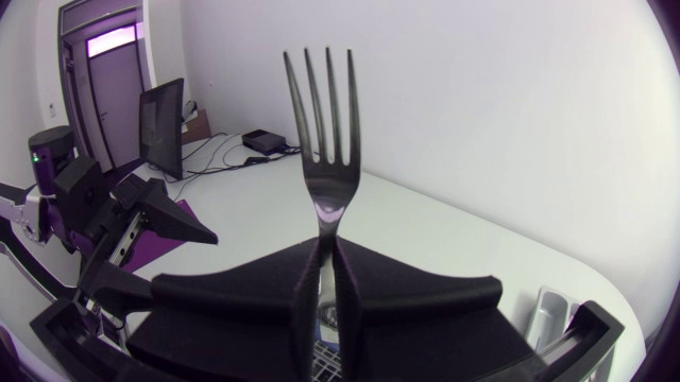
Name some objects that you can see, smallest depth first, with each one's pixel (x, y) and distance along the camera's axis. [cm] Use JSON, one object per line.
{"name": "black computer monitor", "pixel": [159, 107], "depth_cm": 81.7}
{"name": "brown cardboard box", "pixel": [198, 127], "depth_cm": 198.3}

